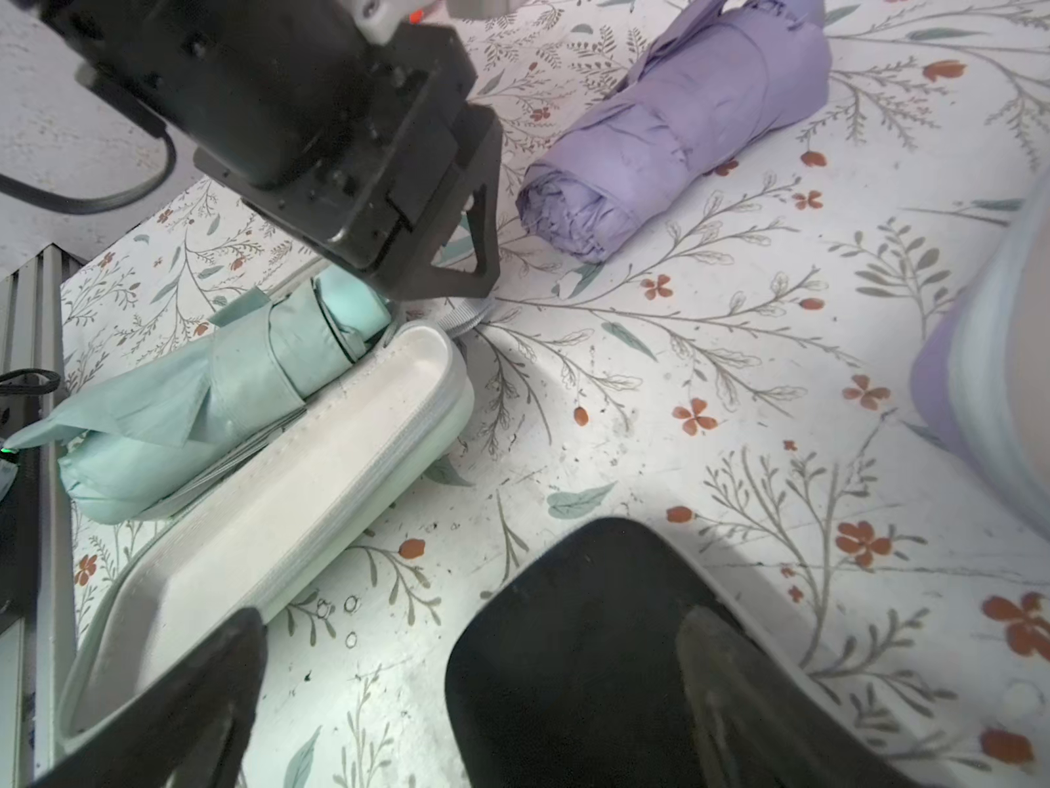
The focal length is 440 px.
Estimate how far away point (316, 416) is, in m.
0.200
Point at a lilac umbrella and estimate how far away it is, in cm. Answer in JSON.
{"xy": [730, 77], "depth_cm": 19.4}
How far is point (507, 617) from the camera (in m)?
0.121
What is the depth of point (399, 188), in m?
0.134
